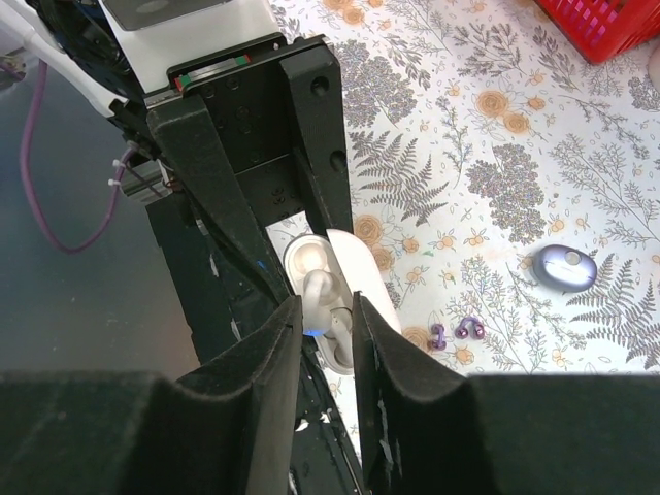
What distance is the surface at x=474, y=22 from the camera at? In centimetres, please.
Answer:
56.1 cm
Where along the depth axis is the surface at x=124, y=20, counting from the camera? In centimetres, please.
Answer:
13.0 cm
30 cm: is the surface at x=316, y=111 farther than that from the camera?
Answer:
Nope
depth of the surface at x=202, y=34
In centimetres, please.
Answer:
15.0 cm
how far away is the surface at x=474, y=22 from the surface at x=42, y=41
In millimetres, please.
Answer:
519 mm
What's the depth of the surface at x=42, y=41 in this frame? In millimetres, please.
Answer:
355 mm
